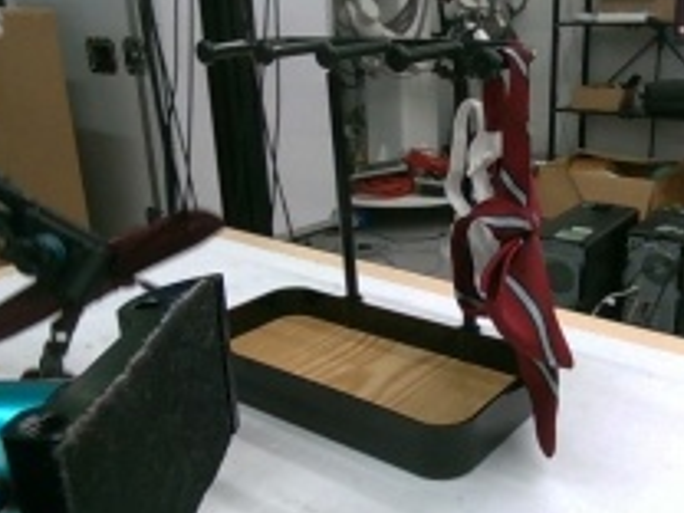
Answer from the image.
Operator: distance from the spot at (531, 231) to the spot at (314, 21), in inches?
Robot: About 93.2 in.
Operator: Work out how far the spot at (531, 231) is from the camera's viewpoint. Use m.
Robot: Somewhere near 0.303 m.
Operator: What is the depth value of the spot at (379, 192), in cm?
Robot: 307.1 cm from the camera.
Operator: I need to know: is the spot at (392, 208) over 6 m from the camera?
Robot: No
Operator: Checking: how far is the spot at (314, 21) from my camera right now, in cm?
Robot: I'd estimate 252.5 cm.
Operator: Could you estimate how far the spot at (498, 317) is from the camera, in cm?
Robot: Roughly 28.4 cm from the viewpoint.
